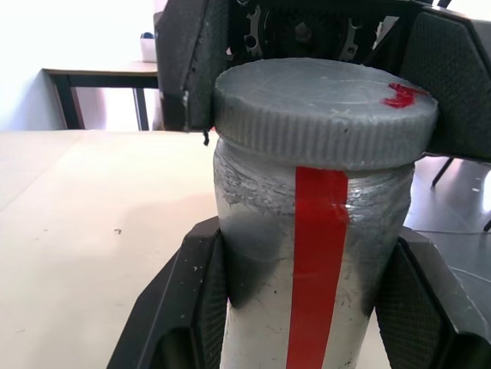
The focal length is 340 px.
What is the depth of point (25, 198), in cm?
41.8
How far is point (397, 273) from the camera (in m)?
0.075
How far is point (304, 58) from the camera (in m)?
0.093
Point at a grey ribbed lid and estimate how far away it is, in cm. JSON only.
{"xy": [307, 113], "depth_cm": 5.7}
